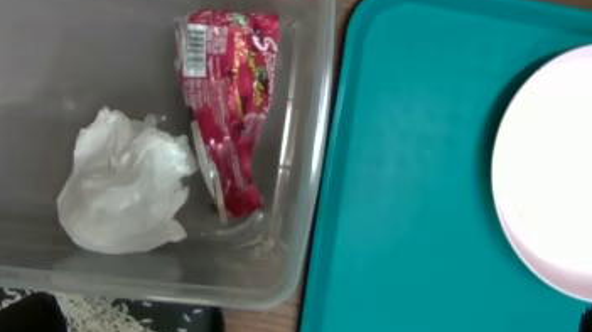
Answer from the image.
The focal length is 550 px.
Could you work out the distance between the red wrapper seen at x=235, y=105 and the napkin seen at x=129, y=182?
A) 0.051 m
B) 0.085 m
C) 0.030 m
B) 0.085 m
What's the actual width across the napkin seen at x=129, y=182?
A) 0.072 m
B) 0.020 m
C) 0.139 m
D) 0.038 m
A) 0.072 m
